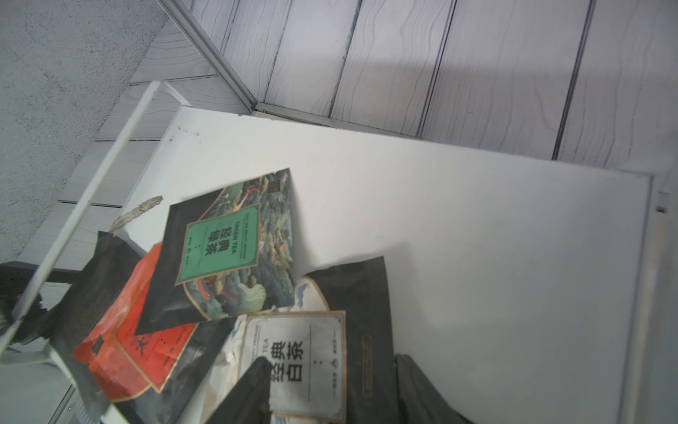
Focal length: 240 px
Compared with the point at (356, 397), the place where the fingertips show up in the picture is higher.
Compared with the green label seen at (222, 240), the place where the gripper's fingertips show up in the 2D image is lower.
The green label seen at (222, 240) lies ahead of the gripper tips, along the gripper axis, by 6.1cm.
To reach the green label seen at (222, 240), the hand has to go left.
